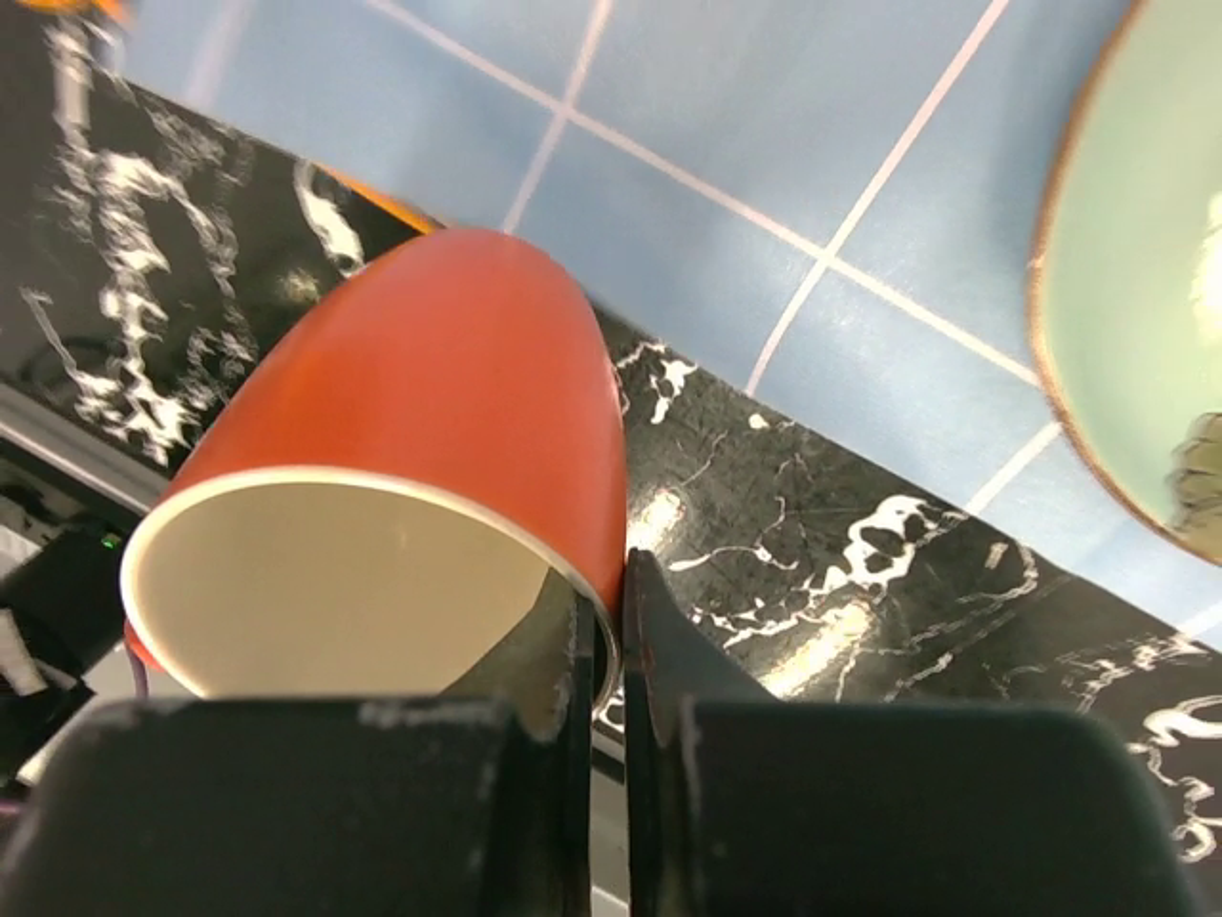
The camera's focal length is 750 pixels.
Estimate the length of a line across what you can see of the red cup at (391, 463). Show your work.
Real size ≈ 7.2 cm
Edges: (188, 460), (625, 468)
Size in the image = √((625 − 188)² + (468 − 460)²) = 437 px
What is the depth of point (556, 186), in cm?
21.8
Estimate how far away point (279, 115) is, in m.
0.232
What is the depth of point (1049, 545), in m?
0.235
